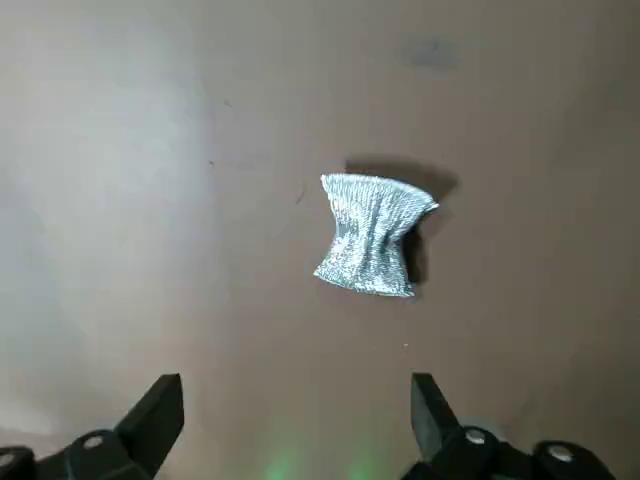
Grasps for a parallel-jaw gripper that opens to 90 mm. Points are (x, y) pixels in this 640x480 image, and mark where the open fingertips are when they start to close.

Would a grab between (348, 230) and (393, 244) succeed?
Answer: No

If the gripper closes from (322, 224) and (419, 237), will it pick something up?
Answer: Yes

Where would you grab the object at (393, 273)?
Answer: [[323, 225], [415, 238]]

